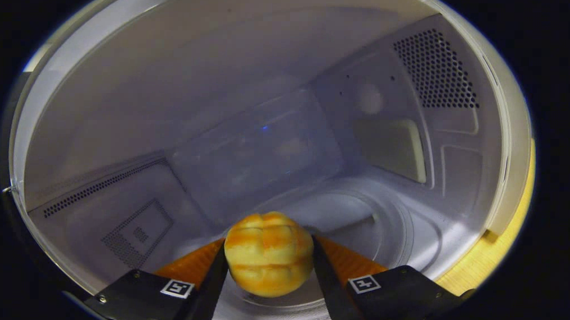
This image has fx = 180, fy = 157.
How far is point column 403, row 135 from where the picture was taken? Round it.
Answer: About 14 centimetres.
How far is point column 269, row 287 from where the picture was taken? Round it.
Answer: About 9 centimetres.
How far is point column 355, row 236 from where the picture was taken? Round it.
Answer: About 16 centimetres.
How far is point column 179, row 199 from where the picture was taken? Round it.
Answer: About 24 centimetres.
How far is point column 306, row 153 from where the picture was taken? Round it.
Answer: About 29 centimetres.
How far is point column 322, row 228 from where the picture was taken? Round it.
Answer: About 19 centimetres.
